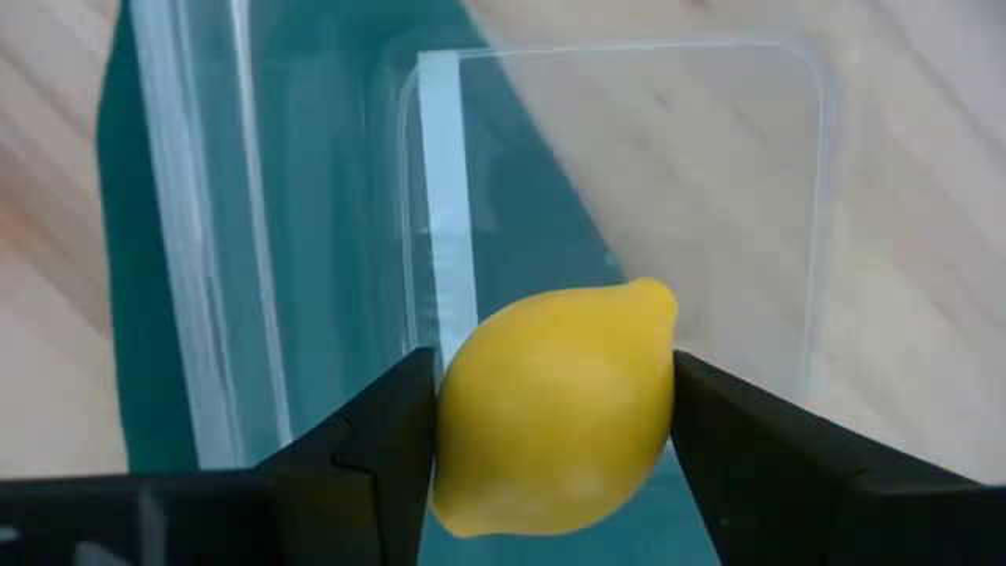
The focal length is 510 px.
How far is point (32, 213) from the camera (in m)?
0.172
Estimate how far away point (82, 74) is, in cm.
16.1
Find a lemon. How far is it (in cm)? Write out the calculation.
Location: (554, 401)
Opposite edges: (547, 533), (560, 291)
Apparent size = √((560 − 547)² + (533 − 291)²) = 242 px
Real size ≈ 4.4 cm
Depth = focal length × real size / apparent size = 510 × 4.4 / 242 = 9.3 cm
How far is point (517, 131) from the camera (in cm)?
15.0
